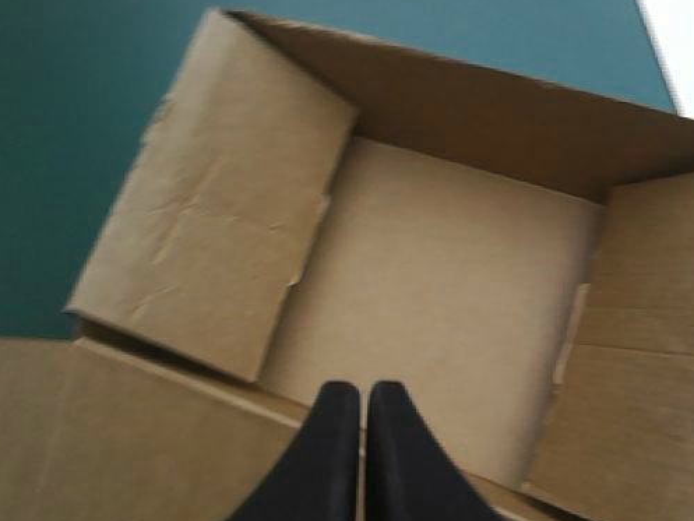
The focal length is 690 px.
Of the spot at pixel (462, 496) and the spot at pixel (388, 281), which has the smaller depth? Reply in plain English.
The spot at pixel (462, 496) is nearer the lens.
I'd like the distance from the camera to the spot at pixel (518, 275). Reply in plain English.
Estimated at 41.3 cm.
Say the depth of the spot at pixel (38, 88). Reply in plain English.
50.2 cm from the camera.
